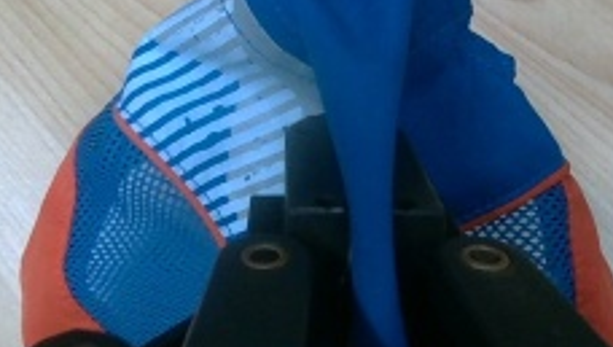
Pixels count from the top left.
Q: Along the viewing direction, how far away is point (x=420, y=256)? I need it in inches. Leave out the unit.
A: 3.3
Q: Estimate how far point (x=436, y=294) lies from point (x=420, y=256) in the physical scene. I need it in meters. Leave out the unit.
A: 0.010
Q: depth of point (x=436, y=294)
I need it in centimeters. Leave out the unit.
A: 7.5
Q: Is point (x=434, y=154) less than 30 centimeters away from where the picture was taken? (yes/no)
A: Yes
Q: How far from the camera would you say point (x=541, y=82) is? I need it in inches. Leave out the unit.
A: 8.5
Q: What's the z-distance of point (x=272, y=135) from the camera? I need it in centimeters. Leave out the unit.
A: 13.6
